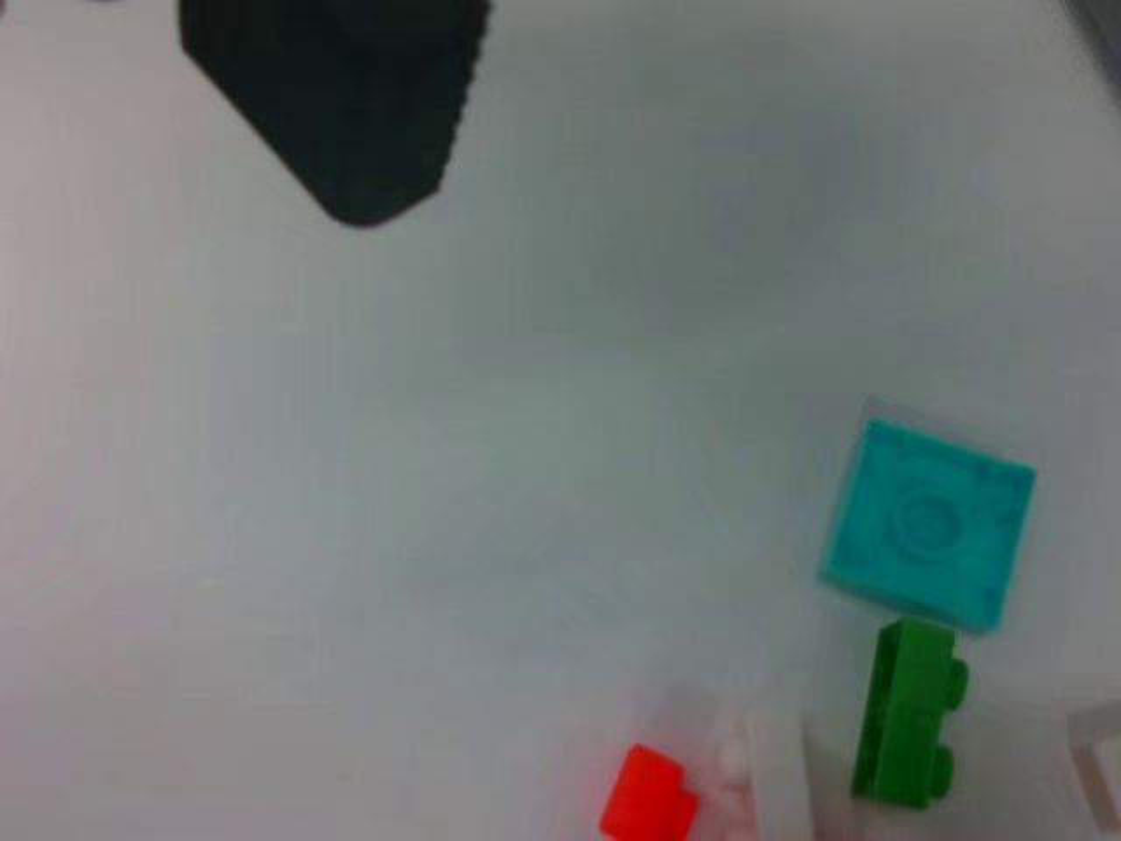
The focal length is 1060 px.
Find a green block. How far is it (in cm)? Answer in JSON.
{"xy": [904, 770], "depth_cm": 17.9}
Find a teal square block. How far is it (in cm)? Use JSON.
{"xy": [929, 533], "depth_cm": 19.7}
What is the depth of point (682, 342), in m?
0.220
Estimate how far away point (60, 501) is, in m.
0.213
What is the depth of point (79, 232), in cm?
23.3
